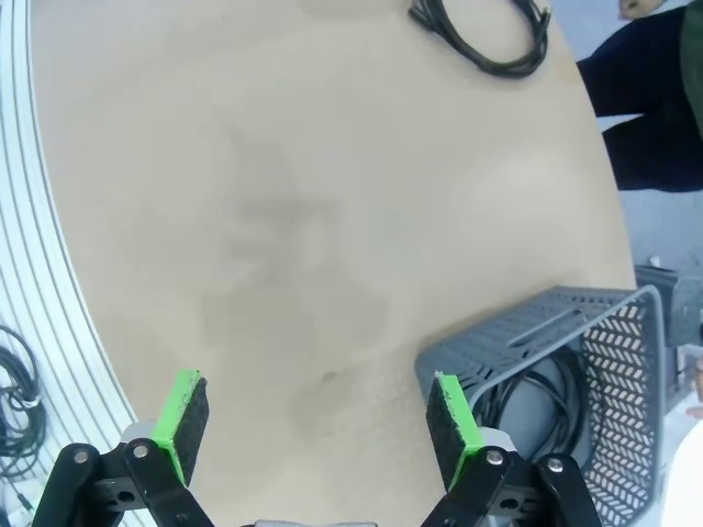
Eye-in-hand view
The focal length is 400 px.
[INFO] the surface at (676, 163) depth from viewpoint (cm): 54.9
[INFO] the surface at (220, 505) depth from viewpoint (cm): 34.4
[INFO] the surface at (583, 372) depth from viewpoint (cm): 41.2
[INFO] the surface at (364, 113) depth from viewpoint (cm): 34.5
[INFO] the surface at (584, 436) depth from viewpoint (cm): 42.9
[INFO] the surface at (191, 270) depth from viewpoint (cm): 32.6
